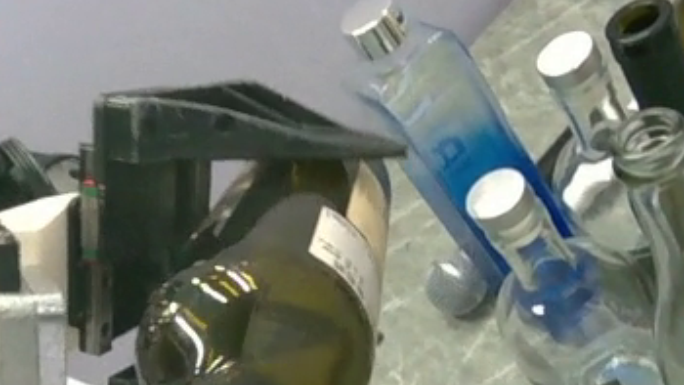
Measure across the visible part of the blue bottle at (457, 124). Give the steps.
Real span ≈ 6.3 cm
Edges: (409, 155), (495, 102)
Span in the image = sqrt((495 - 409)^2 + (155 - 102)^2) = 101 px
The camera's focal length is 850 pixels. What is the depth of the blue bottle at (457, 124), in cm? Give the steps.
Depth = focal length * real span / span in the image = 850 * 6.3 / 101 = 53.0 cm
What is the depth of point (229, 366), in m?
0.229
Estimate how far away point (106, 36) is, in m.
0.791
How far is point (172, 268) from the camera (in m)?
0.344
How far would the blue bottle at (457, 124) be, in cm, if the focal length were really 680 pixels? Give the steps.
Depth = focal length * real span / span in the image = 680 * 6.3 / 101 = 42.4 cm
